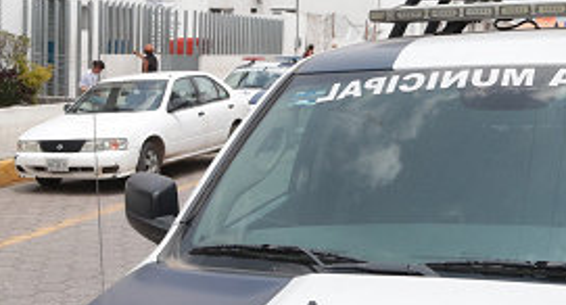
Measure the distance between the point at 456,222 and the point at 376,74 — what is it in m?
0.69

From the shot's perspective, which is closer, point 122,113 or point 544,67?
point 544,67

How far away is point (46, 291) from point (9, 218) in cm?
362

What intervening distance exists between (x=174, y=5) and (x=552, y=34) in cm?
2394

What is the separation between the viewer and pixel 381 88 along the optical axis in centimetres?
305

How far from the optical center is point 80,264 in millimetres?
7854

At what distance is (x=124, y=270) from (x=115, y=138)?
490 cm

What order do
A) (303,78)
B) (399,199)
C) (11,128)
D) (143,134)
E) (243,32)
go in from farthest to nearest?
(243,32), (11,128), (143,134), (303,78), (399,199)

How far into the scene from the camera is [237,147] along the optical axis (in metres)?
3.13

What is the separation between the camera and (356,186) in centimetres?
283

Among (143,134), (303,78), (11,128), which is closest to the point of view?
(303,78)

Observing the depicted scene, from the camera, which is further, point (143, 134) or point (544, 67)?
point (143, 134)

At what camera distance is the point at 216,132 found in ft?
47.5

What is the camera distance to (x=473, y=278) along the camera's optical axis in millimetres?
2326

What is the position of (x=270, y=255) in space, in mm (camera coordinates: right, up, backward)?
(-34, -270, -2591)

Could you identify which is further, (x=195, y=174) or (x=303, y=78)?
(x=195, y=174)

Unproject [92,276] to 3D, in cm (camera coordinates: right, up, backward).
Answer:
(-142, -93, -735)

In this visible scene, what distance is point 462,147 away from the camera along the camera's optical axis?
110 inches

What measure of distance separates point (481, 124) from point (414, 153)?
0.20 m

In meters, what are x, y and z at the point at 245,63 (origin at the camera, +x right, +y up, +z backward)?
(-0.83, 1.94, -21.55)

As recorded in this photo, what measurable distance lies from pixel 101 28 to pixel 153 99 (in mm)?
8941

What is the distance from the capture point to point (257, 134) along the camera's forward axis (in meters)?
3.16

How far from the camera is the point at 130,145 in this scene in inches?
485
